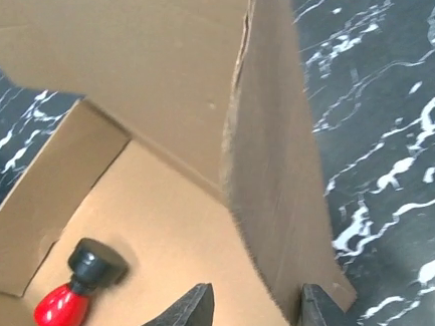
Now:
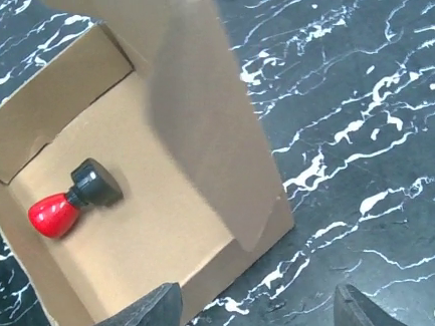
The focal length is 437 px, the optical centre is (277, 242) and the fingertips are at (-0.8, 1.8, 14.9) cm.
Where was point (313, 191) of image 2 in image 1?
[358, 256]
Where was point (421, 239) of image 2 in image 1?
out of view
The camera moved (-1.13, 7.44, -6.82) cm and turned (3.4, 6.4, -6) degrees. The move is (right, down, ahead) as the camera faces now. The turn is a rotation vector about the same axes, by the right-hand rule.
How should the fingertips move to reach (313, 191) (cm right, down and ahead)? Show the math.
Match in image 1: (358, 256)
Lens distortion: small
Without the rotation = (358, 256) rotated by (-3.4, -6.4, 6) degrees = (305, 287)
Parallax in y = 287 - 191 = 96 px
Pixels from centre = 287 - 242 = 45 px
Depth = (focal length * move down - pixels from centre * move ahead) / parallax = (437 * 7.44 - 45 * (-6.82)) / 96 = (3251.28 - (-306.9)) / 96 = 3558.18 / 96 = 37.1 cm
Right of the camera = (x - centre x) * depth / focal length = (313 - 277) * 37.1 / 437 = 3.1 cm
Down from the camera = (y - centre y) * depth / focal length = (191 - 242) * 37.1 / 437 = -4.3 cm
Offset = (right, down, depth) - fingertips = (3.1, -4.3, 37.1) - (-0.8, 1.8, 14.9) = (3.9, -6.1, 22.2) cm
Would closing now pinch that exact spot? no
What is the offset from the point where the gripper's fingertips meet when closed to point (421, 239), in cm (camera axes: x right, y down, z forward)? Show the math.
Match in image 1: out of view, so can't triangulate
Estimated depth ≈ 33.5 cm
Right of the camera = (x - centre x) * depth / focal length = (421 - 277) * 33.5 / 437 = 11.0 cm
Down from the camera = (y - centre y) * depth / focal length = (239 - 242) * 33.5 / 437 = -0.2 cm
Offset = (right, down, depth) - fingertips = (11.0, -0.2, 33.5) - (-0.8, 1.8, 14.9) = (11.8, -2.0, 18.6) cm
Would closing now pinch that exact spot? no
